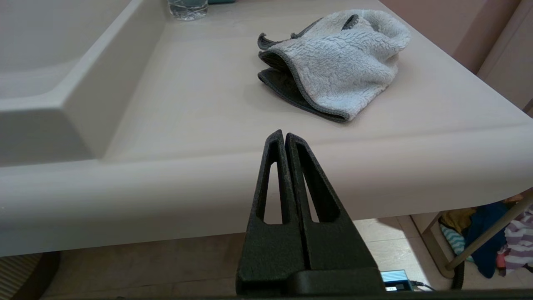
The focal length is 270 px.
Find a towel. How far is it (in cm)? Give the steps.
Location: (337, 69)
Opposite edges: (270, 87), (402, 49)
Apparent size = sqrt((402 - 270)^2 + (87 - 49)^2) = 137 px
True size ≈ 13.4 cm
Depth = focal length * true size / apparent size = 270 * 13.4 / 137 = 26.4 cm
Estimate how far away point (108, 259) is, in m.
0.950
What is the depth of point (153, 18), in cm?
38.0
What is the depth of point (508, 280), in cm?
85.1
